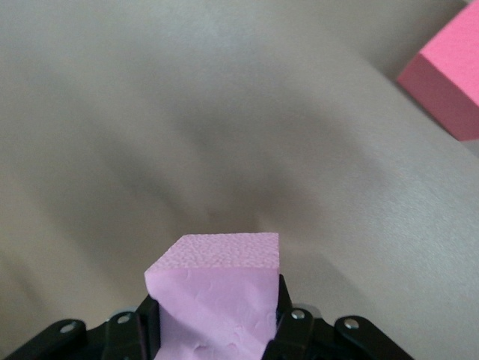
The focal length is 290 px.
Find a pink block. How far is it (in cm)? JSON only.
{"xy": [213, 284], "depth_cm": 12.3}
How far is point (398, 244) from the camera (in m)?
0.208
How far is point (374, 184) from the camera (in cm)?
21.0
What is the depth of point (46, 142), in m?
0.297
